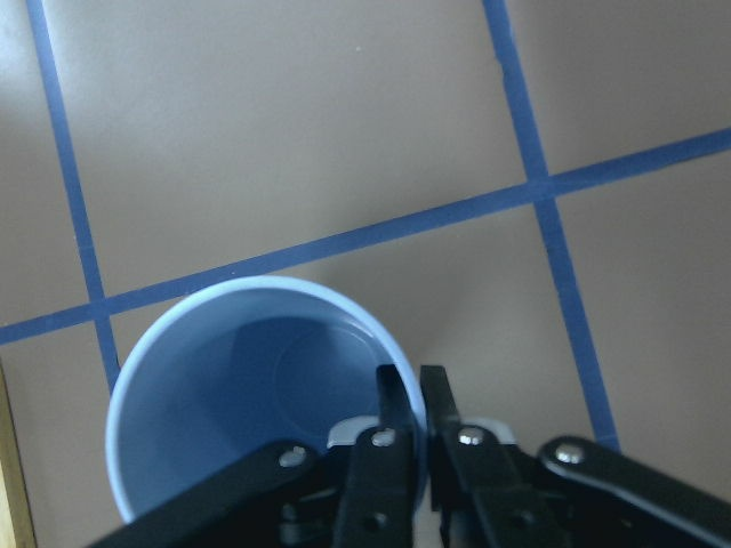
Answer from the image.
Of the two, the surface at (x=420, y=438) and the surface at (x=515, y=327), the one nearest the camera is the surface at (x=420, y=438).
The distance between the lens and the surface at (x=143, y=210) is 288 millimeters.
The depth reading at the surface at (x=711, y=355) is 235 millimeters.
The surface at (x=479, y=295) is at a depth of 254 millimeters.
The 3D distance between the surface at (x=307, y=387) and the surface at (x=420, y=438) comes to 111 millimeters.
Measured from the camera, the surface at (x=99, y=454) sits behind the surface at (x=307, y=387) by 59 millimeters.
